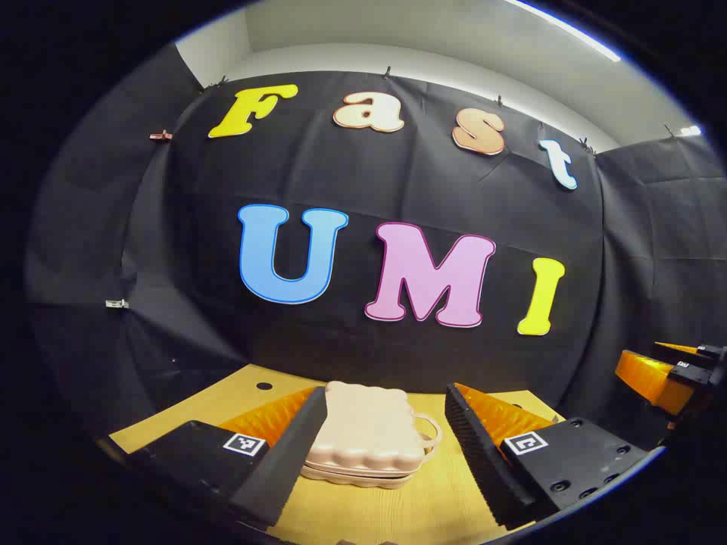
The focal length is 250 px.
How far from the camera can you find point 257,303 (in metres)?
0.672

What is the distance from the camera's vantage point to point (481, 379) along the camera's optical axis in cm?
65.1

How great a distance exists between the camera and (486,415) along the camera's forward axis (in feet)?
0.289

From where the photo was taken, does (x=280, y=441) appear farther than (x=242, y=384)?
No

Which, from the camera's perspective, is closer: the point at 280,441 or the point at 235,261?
the point at 280,441

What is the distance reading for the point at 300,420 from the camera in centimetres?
9.6

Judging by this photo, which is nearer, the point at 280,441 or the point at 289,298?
the point at 280,441

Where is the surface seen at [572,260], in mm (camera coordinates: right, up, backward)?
(747, 57, -630)

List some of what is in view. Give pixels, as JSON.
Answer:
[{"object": "suitcase", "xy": [367, 443]}, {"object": "wooden table", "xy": [424, 503]}]

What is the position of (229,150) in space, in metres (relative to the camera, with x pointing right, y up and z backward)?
(-0.480, 0.484, -0.654)

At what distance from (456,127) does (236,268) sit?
90.0 centimetres

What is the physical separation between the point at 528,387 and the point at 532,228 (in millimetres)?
654

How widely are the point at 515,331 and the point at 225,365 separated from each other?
0.991 metres

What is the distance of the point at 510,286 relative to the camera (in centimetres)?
64.3

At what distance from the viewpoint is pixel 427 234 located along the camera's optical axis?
655mm

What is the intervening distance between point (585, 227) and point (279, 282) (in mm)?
1122

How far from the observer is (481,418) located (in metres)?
0.087

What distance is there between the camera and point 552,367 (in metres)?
0.633
